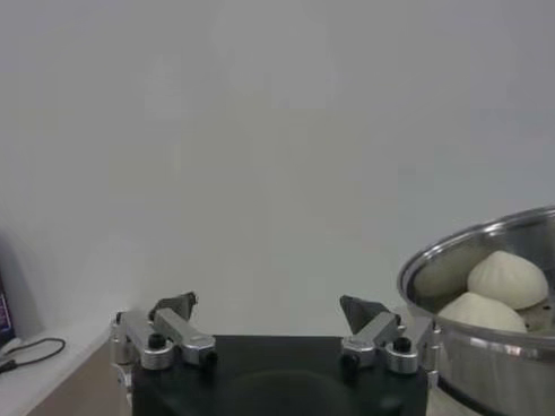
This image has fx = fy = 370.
Q: Depth to pixel (442,224), please.
A: 0.660 m
Q: Pixel (512,92) is less than 1 m from camera, true? (yes/no)
A: yes
Q: What depth would a depth sensor at the camera report for pixel (328,144)?
A: 0.666 m
